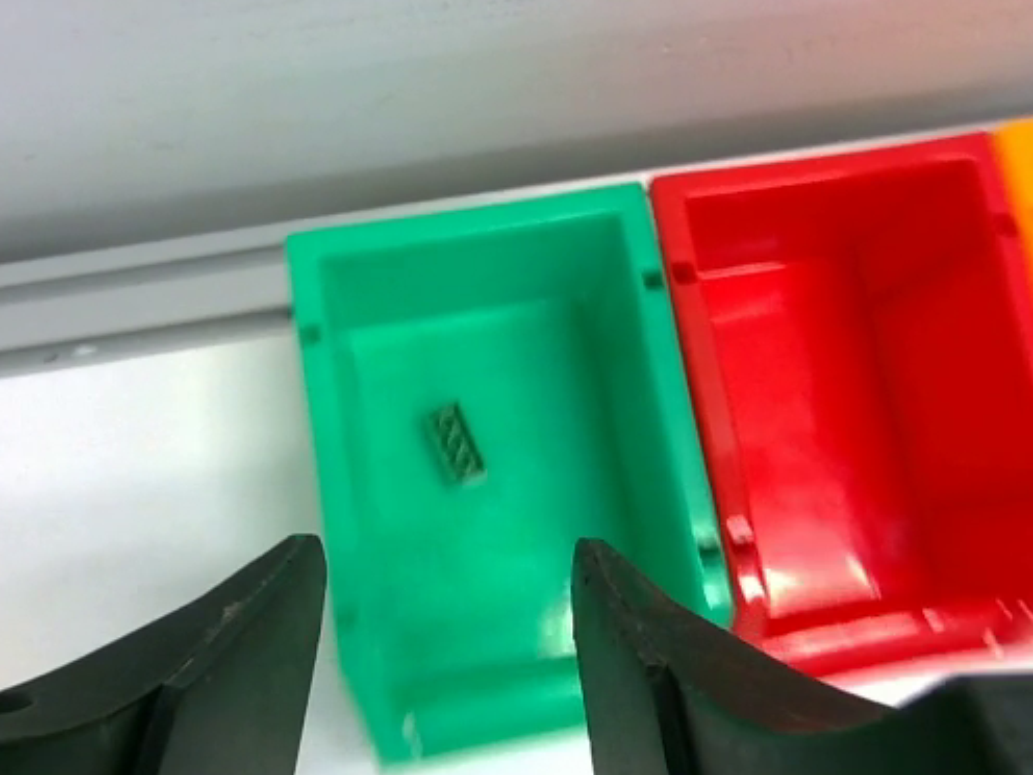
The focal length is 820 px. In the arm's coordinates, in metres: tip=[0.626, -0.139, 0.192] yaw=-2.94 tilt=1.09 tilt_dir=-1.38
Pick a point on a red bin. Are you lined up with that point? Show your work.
Red bin: at (902, 488)
Spot straight below the gripper: (460, 595)
Offset right in the image ≈ 0.180 m
Offset up in the image ≈ 0.040 m
Image right, in the arm's axes = (cos(yaw), sin(yaw)) = (cos(-2.94), sin(-2.94)) = (-0.980, -0.200)
Image up, in the arm's axes = (-sin(yaw), cos(yaw)) = (0.200, -0.980)
Move = offset right · image right + offset up · image up = 0.180 · (-0.980, -0.200) + 0.040 · (0.200, -0.980) = (-0.168, -0.075) m
Goal = tip + move = (0.626, -0.139) + (-0.168, -0.075) = (0.458, -0.214) m
Distance to move = √((-0.168)² + (-0.075)²) = 0.184 m
Lined up (within 0.02 m)? 0.184 ≥ 0.02, so no
